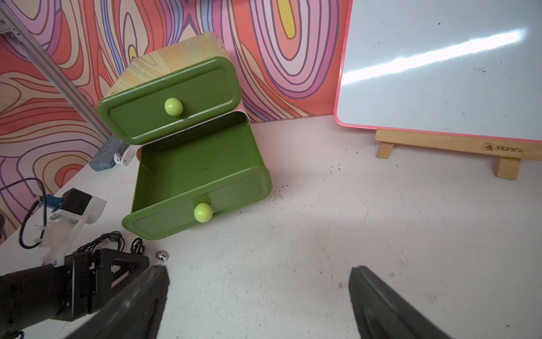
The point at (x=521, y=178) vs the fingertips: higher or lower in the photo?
Higher
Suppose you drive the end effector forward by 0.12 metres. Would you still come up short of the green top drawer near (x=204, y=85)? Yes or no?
Yes
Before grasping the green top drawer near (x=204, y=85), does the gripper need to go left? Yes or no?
Yes
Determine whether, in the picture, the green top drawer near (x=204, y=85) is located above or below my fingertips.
Above
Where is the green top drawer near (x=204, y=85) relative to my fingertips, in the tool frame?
0.088 metres to the left; 0.065 metres up; 0.242 metres forward
